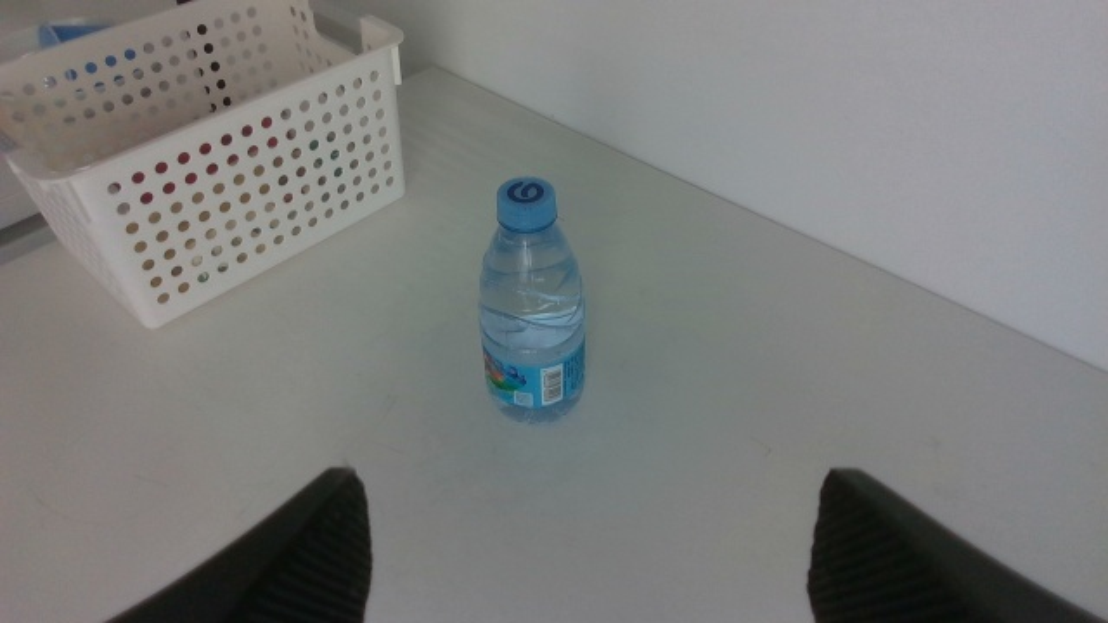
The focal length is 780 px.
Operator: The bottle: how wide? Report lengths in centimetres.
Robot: about 6.1 cm
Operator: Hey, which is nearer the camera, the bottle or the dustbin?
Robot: the bottle
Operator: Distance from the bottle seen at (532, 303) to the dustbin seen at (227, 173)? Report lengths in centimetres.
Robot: about 25.6 cm
